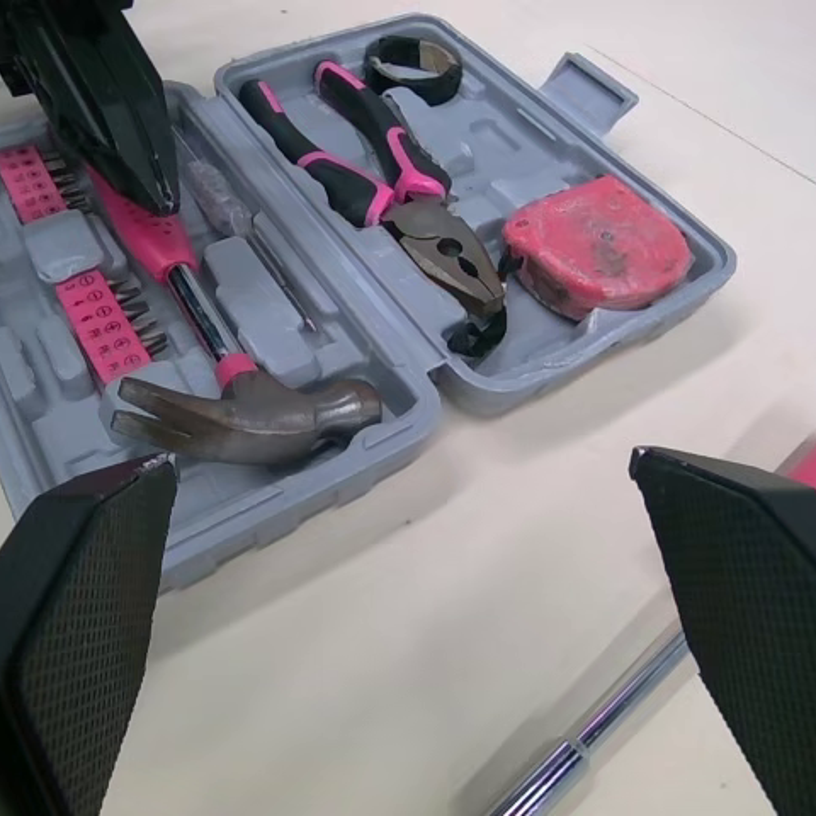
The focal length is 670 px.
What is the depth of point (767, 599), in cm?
7.1
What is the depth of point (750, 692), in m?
0.07
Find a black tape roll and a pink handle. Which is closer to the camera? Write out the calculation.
Black tape roll: pixel (408, 51), depth ≈ 31.6 cm
Pink handle: pixel (158, 242), depth ≈ 22.7 cm
Depths: 22.7 < 31.6
Closer: pink handle
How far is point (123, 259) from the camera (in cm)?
23.3
